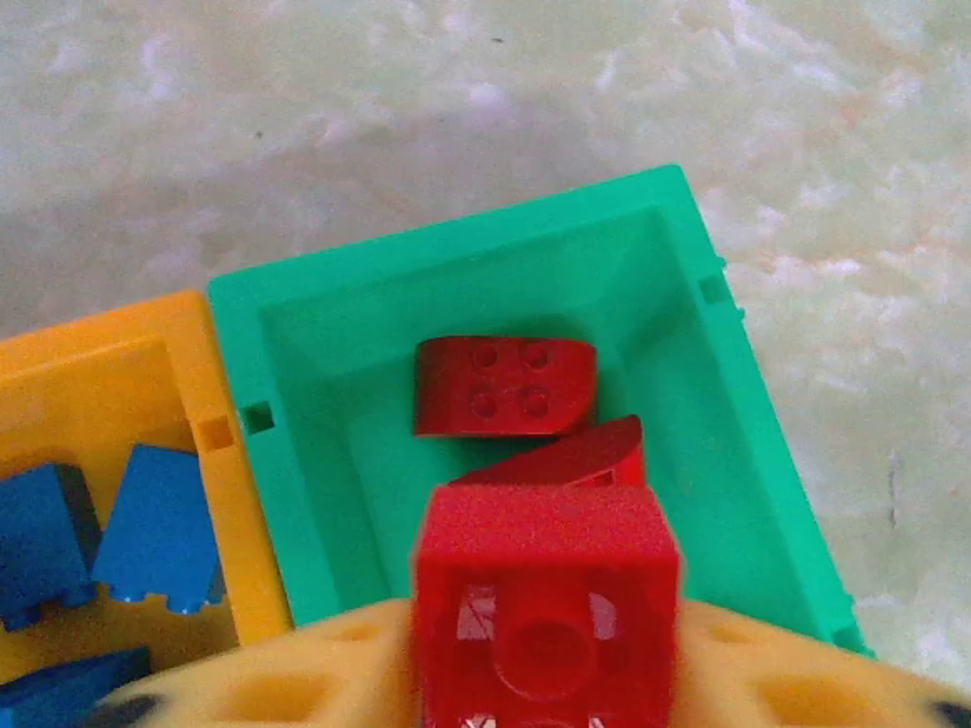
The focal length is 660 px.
the green bin at (771,471) separation from fingertips: 3.3 in
gripper move toward the red brick at (543,571): Right 0.0 in, up 0.6 in and back 0.5 in
side shift to align with the orange bin at (100,363): Left 4.0 in
the orange bin at (100,363) depth: 5.9 in
